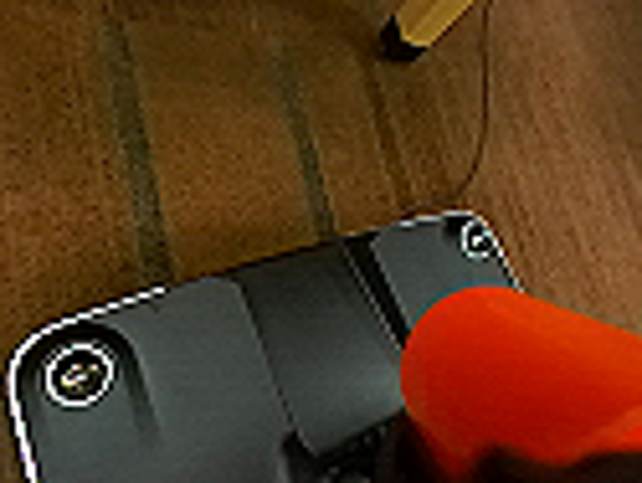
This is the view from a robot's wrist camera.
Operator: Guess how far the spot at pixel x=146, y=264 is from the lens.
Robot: I'd estimate 76.4 cm.
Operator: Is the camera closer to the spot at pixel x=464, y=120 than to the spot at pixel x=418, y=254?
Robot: no
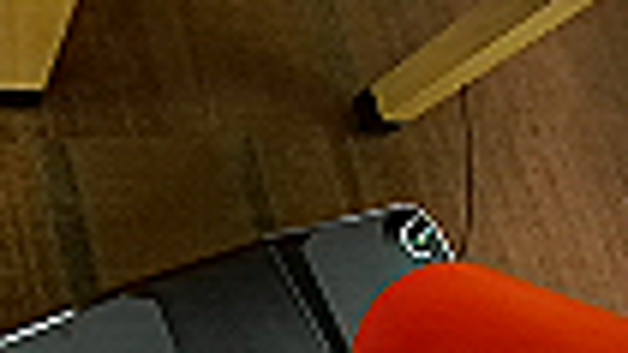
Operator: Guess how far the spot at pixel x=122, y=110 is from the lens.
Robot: I'd estimate 88.6 cm.
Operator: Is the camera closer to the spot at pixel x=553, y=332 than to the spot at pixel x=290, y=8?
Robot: yes
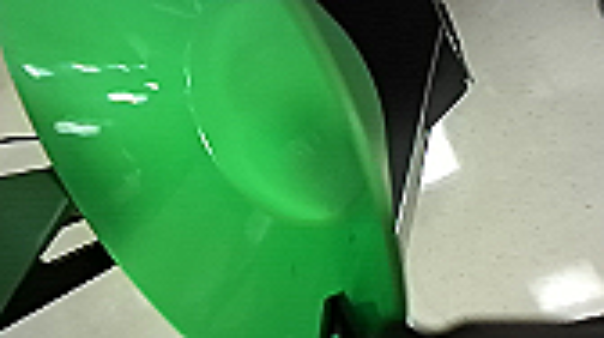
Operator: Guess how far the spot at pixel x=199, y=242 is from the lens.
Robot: I'd estimate 20.2 cm.
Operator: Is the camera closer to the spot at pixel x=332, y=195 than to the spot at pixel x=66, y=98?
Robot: yes
